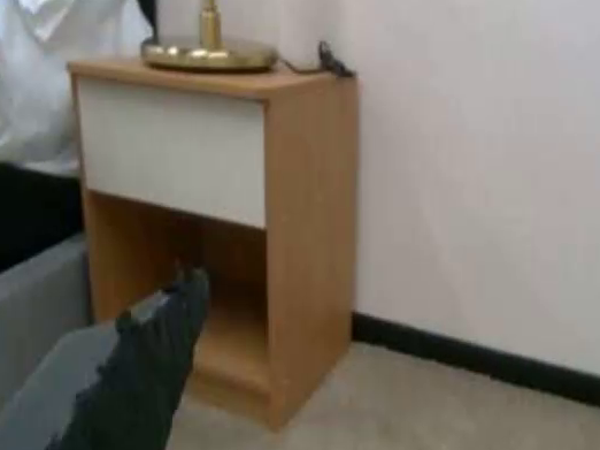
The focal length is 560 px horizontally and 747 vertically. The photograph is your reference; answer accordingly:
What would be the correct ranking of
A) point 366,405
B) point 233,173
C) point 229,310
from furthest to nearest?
point 229,310
point 366,405
point 233,173

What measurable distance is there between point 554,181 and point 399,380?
1.353 ft

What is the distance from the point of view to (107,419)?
93 millimetres

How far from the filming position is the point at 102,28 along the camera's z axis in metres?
1.233

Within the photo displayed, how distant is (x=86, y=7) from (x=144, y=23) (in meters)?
0.153

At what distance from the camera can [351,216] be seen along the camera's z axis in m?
1.158

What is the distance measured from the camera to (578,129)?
3.116 feet

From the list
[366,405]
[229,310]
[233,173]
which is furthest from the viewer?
[229,310]

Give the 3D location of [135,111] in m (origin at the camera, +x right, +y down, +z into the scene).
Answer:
(-0.261, -0.136, 0.987)

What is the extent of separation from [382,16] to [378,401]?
0.556 m

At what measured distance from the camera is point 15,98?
102.4 centimetres

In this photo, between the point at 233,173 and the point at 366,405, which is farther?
the point at 366,405

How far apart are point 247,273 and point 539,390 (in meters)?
0.663

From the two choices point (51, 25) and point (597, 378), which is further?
point (51, 25)

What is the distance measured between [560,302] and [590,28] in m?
0.373

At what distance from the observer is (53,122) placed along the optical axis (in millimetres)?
1083

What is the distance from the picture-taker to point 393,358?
1161 mm

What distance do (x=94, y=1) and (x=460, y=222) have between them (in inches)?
31.14

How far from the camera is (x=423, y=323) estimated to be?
114.9 cm

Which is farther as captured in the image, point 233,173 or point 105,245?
point 105,245

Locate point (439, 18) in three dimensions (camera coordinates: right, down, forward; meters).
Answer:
(0.265, -0.289, 1.053)

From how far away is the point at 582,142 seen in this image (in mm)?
949

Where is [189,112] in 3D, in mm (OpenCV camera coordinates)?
(-166, -129, 933)
